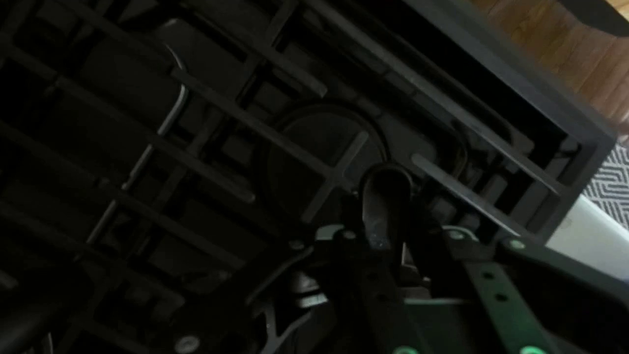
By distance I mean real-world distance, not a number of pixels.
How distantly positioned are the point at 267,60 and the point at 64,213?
0.690 feet

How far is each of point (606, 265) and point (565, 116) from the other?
6.94 inches

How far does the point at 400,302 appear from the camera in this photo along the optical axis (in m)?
0.087

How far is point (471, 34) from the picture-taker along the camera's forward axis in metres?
0.293

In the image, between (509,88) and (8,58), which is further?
(509,88)

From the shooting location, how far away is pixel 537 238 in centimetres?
32.1

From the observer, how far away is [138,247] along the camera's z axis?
0.941 ft

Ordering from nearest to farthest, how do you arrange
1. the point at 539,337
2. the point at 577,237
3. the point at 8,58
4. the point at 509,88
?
the point at 539,337, the point at 8,58, the point at 509,88, the point at 577,237

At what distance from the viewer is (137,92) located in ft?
0.979

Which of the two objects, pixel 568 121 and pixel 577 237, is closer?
pixel 568 121

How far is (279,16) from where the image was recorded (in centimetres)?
27.3

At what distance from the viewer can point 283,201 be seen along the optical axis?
325 millimetres

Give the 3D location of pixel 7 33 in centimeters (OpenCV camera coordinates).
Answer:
(-21.5, -10.1, 25.2)

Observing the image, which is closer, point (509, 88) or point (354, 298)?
point (354, 298)

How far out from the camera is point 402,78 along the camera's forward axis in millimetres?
285

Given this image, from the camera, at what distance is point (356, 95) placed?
0.329 m

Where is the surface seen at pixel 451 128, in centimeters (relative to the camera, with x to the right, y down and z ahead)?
(12.5, -4.7, 33.5)

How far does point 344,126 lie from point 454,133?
104 millimetres

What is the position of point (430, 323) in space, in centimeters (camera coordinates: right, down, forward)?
(2.8, 3.6, 8.9)

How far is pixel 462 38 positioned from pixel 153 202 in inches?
11.04

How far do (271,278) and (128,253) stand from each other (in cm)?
22.5

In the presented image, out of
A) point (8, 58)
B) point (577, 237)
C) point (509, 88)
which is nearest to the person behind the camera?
point (8, 58)

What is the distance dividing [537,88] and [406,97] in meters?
0.108
